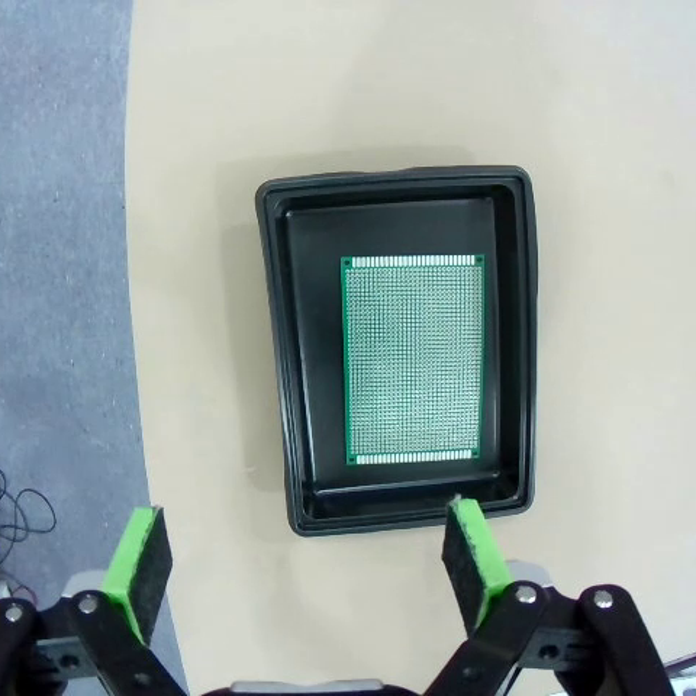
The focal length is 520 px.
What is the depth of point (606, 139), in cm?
25.4
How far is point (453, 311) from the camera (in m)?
0.278
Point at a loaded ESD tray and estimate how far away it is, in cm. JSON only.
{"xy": [306, 363], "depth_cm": 28.6}
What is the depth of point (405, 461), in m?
0.298
